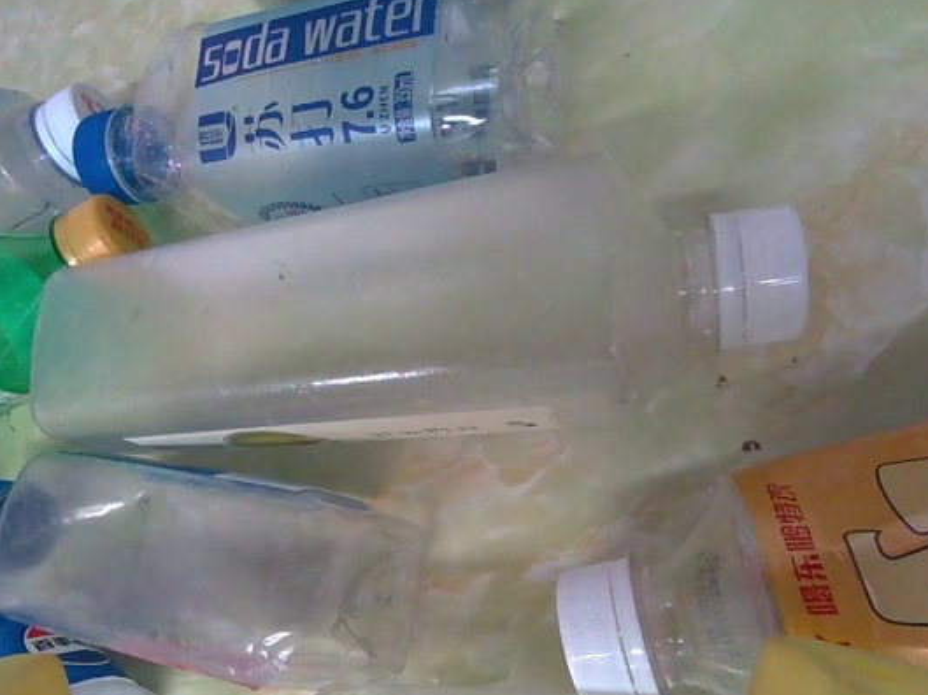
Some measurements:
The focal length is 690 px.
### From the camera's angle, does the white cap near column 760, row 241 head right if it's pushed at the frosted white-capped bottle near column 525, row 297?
No

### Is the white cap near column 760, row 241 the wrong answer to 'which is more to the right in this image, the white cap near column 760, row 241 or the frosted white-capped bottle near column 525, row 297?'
No

